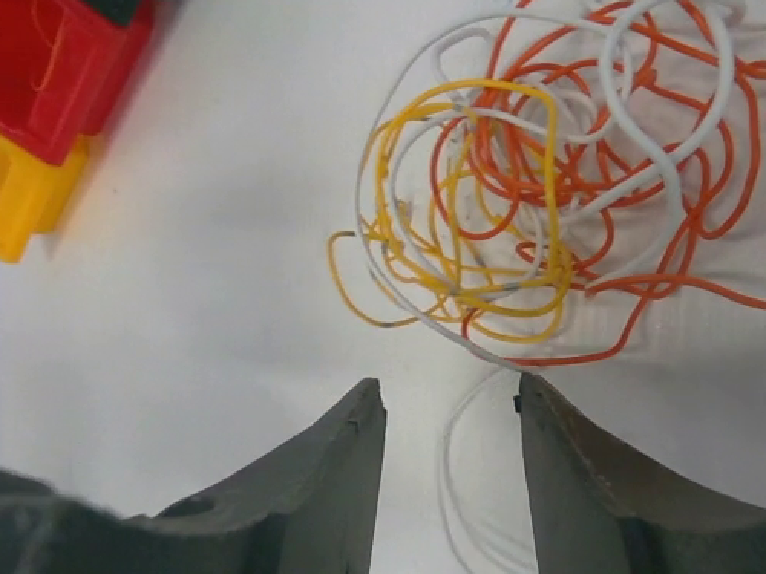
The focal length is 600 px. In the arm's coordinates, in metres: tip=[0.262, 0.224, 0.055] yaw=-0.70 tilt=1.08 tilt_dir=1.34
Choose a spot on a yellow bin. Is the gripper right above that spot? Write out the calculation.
Yellow bin: pixel (17, 195)
Spot straight below the gripper: (550, 378)
Gap right in the picture ≈ -0.399 m
Gap up in the picture ≈ 0.110 m
Picture right, in the arm's axes = (cos(yaw), sin(yaw)) = (cos(-0.70), sin(-0.70)) = (0.765, -0.644)
Picture up, in the arm's axes = (-sin(yaw), cos(yaw)) = (0.644, 0.765)
Move = gap right × picture right + gap up × picture up = -0.399 × (0.765, -0.644) + 0.110 × (0.644, 0.765) = (-0.234, 0.341) m
New position = tip + move = (0.262, 0.224) + (-0.234, 0.341) = (0.028, 0.565) m
Distance to move = √((-0.234)² + 0.341²) = 0.414 m
Lined up (within 0.02 m)? 0.414 ≥ 0.02, so no
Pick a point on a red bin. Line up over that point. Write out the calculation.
Red bin: pixel (51, 92)
Spot straight below the gripper: (550, 378)
Gap right in the picture ≈ -0.311 m
Gap up in the picture ≈ 0.156 m
Picture right, in the arm's axes = (cos(yaw), sin(yaw)) = (cos(-0.70), sin(-0.70)) = (0.765, -0.644)
Picture up, in the arm's axes = (-sin(yaw), cos(yaw)) = (0.644, 0.765)
Move = gap right × picture right + gap up × picture up = -0.311 × (0.765, -0.644) + 0.156 × (0.644, 0.765) = (-0.137, 0.320) m
New position = tip + move = (0.262, 0.224) + (-0.137, 0.320) = (0.125, 0.544) m
Distance to move = √((-0.137)² + 0.320²) = 0.348 m
Lined up before the move (within 0.02 m)? 0.348 ≥ 0.02, so no
